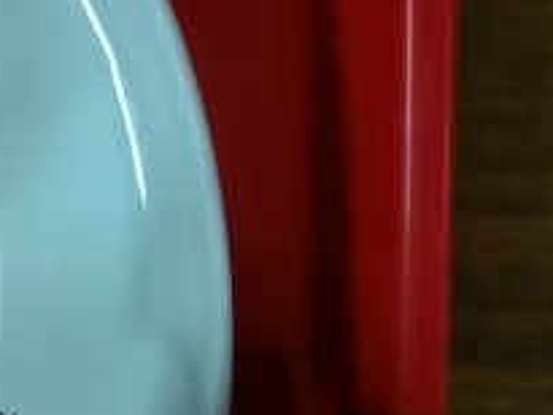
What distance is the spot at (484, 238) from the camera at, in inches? In this image, the depth of the spot at (484, 238) is roughly 4.3 in.
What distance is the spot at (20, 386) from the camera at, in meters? Measured from the camera, the spot at (20, 386) is 0.115 m away.
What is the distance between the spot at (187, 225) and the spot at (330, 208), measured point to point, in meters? The estimated distance from the spot at (330, 208) to the spot at (187, 225) is 0.017 m.
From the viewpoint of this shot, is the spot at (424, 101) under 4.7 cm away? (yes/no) no
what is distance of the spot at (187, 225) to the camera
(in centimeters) In camera coordinates, the spot at (187, 225) has a depth of 10.5 cm.
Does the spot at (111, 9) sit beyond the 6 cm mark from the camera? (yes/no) yes
